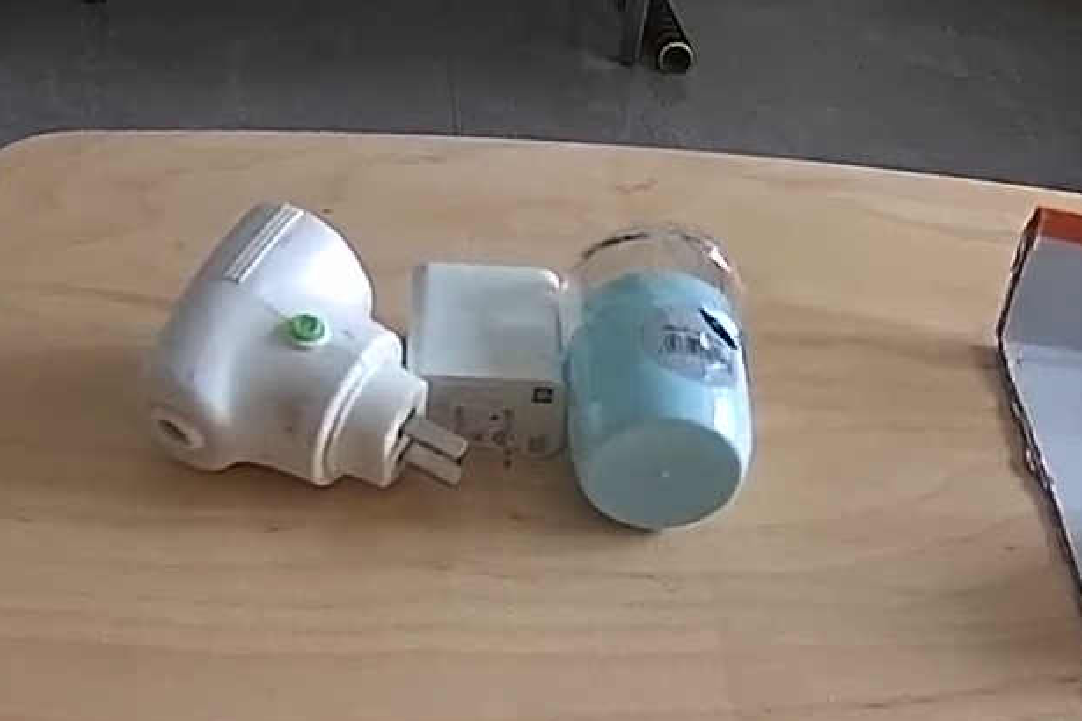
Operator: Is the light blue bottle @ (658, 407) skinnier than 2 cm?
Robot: no
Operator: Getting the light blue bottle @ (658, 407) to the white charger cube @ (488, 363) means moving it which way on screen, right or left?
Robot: left
